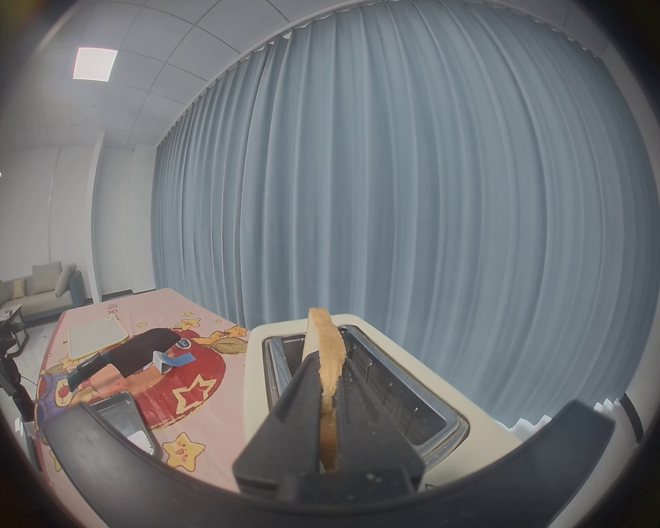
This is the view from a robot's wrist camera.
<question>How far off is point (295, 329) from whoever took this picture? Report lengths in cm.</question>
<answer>17.8 cm</answer>
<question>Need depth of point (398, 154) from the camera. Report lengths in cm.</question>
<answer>68.5 cm</answer>
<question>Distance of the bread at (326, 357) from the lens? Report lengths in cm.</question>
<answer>8.0 cm</answer>
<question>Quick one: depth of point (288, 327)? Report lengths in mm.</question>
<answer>182 mm</answer>
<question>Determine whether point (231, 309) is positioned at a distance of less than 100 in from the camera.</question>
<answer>Yes</answer>
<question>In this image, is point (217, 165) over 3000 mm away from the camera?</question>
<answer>No</answer>
